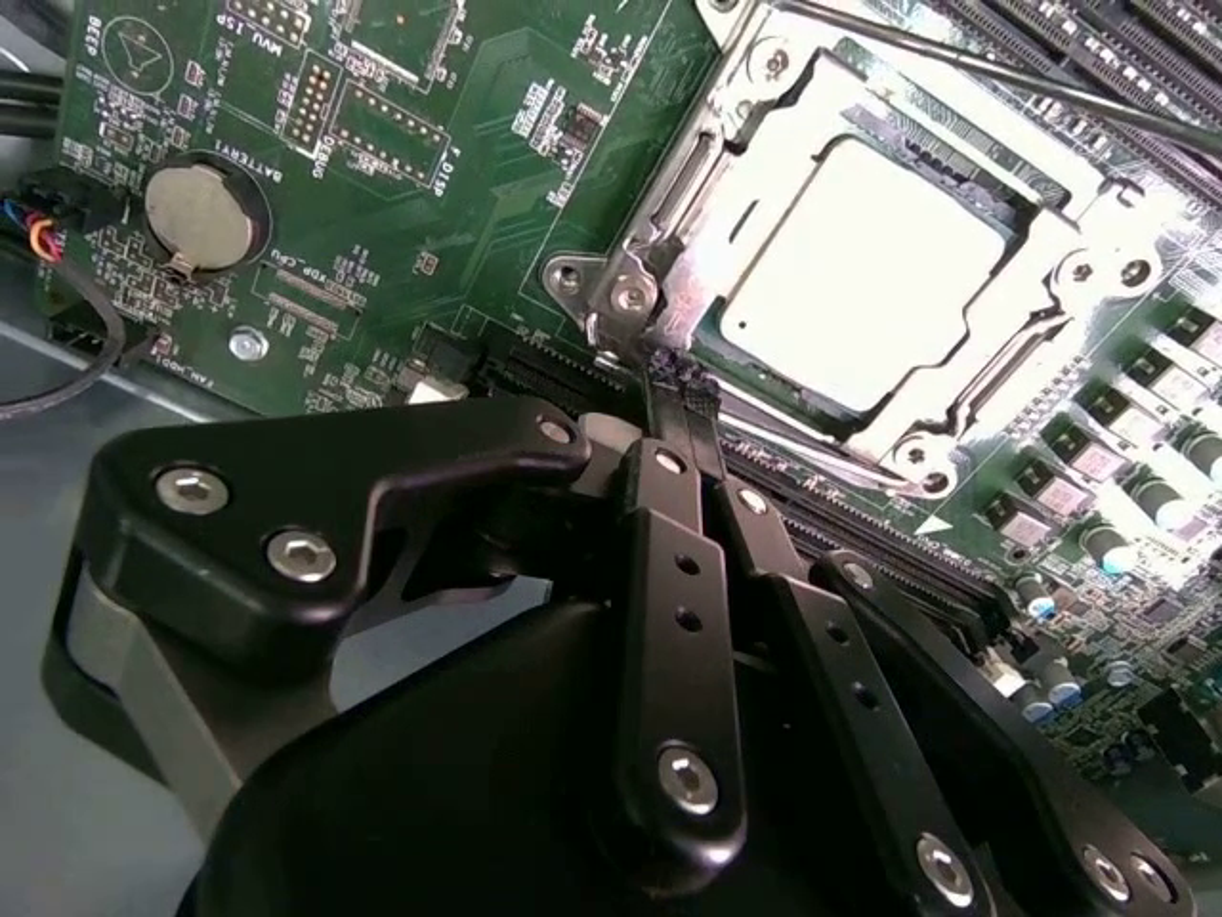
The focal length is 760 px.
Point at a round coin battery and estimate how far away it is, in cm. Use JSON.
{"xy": [197, 214], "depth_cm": 14.0}
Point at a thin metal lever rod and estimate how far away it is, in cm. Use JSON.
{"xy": [1003, 73], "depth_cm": 12.5}
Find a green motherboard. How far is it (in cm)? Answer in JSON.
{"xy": [442, 170], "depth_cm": 14.0}
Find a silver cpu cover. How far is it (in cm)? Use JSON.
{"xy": [764, 136], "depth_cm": 12.8}
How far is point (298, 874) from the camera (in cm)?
5.2
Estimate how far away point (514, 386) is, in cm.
15.2
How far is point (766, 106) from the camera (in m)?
0.127
